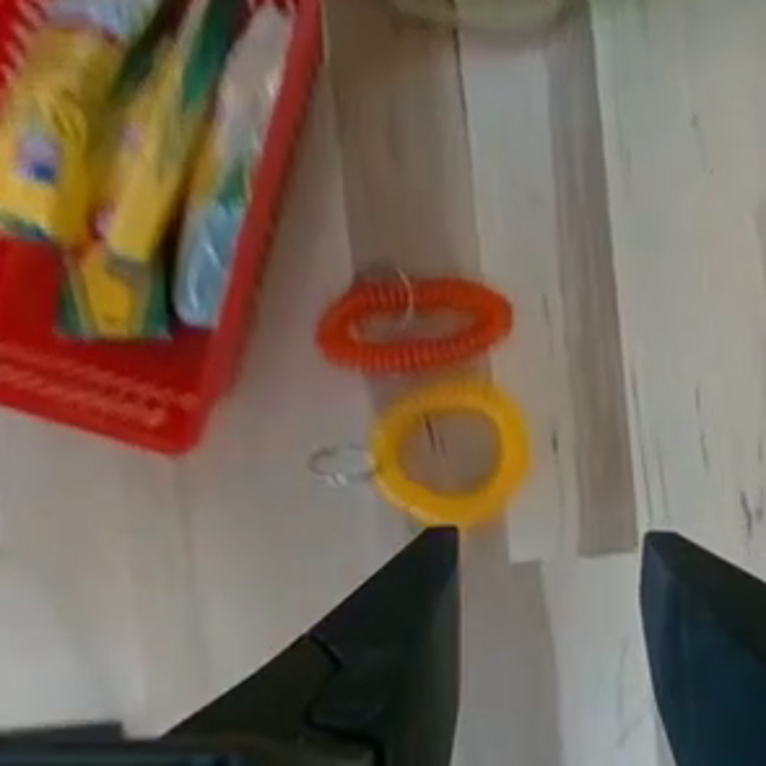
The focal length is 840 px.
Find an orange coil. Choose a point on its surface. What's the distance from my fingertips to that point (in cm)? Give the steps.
Where the fingertips would meet: pixel (551, 581), depth ≈ 11.0 cm
Orange coil: pixel (424, 297), depth ≈ 27.5 cm
Ahead = object depth − fingertip depth = 27.5 − 11.0 = 16.5 cm
Right of the fingertips ≈ -2.6 cm
Down from the fingertips ≈ -6.4 cm
Total distance = √(ahead² + right² + down²) = √(16.5² + (-2.6)² + (-6.4)²) = 17.9 cm
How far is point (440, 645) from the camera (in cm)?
8.0
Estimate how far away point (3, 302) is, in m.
0.29
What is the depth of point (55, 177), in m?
0.24
